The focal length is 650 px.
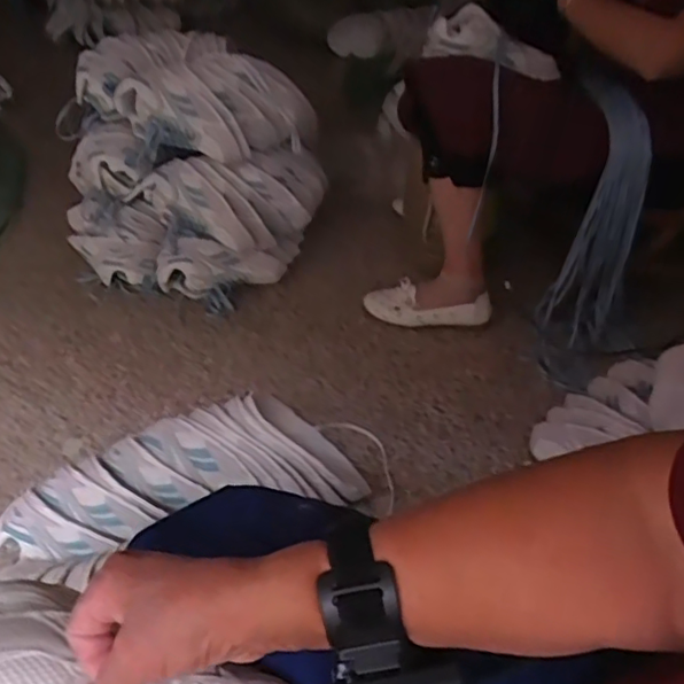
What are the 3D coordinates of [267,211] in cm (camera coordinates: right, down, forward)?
(-14.6, -25.8, 128.0)

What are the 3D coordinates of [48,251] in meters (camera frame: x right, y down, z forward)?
(-0.630, -0.194, 1.391)

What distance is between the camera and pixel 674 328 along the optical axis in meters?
1.199

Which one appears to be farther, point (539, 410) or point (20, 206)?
point (20, 206)

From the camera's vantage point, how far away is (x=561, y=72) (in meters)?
1.088

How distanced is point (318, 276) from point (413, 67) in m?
0.459

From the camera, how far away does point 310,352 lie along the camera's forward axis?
119.5cm

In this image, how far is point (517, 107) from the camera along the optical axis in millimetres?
1035

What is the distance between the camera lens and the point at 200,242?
124.6 cm

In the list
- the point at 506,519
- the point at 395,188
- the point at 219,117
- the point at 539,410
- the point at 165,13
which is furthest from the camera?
the point at 165,13

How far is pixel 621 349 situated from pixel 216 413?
0.768m

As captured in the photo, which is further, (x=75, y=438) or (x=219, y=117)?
(x=219, y=117)

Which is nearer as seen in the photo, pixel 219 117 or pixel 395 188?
pixel 219 117

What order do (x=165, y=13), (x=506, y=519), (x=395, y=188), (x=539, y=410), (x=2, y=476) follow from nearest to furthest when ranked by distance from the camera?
1. (x=506, y=519)
2. (x=2, y=476)
3. (x=539, y=410)
4. (x=395, y=188)
5. (x=165, y=13)

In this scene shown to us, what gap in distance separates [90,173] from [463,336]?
0.781 m

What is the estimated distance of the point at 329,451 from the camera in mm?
1003

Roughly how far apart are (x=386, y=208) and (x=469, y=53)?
0.481 metres

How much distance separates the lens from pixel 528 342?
3.894 feet

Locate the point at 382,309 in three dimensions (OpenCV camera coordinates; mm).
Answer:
(78, -63, 1239)

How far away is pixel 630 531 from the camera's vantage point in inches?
11.04

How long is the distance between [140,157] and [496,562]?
3.707ft

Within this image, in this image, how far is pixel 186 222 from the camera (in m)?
1.227

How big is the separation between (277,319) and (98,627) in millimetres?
941
